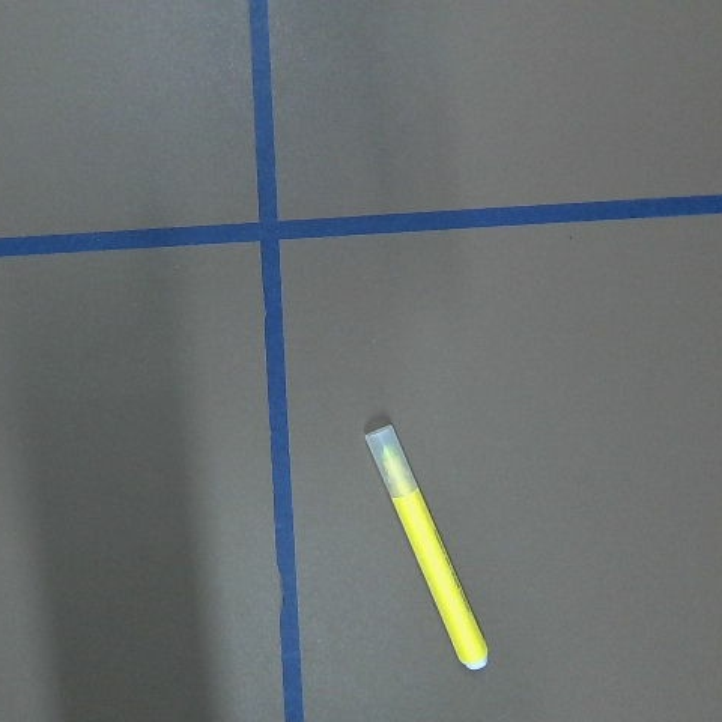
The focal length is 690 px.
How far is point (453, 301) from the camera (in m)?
0.372
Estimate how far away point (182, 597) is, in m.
0.377
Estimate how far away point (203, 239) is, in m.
0.374
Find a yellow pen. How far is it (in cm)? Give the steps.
Location: (461, 624)
Endpoints: (378, 428), (479, 668)
Size in pixels = sqrt((479 - 378)^2 + (668 - 428)^2) = 260 px
Physical size: about 13.9 cm
Distance = focal length * physical size / size in pixels = 690 * 13.9 / 260 = 36.9 cm
